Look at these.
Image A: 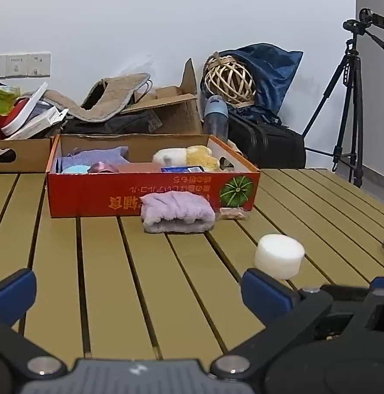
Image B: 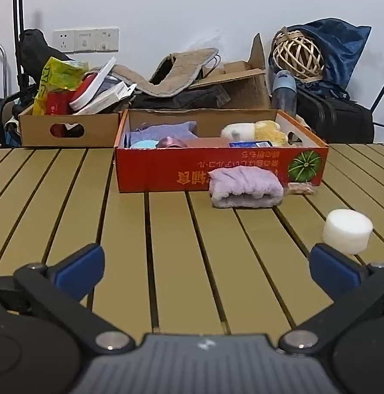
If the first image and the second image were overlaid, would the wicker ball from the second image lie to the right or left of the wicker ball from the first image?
right
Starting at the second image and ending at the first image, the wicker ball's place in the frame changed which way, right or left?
left
